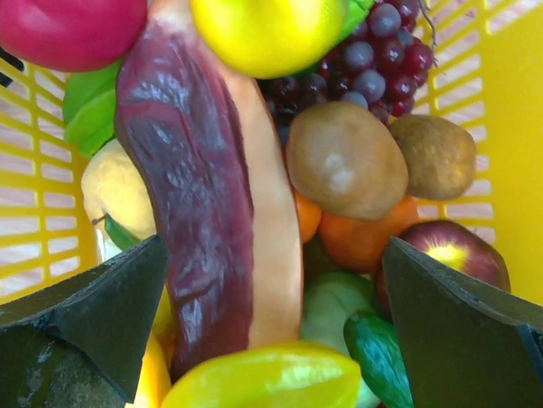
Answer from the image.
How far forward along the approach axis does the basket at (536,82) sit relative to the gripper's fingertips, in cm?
9.0 centimetres.
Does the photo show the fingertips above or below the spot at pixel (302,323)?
Above.
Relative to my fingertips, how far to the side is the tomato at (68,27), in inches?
Left by 3.7 inches.
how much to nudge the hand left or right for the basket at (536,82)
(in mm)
Right by 135 millimetres.
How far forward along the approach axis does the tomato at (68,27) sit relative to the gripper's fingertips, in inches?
3.5 inches.
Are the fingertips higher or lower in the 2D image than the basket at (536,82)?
Lower.
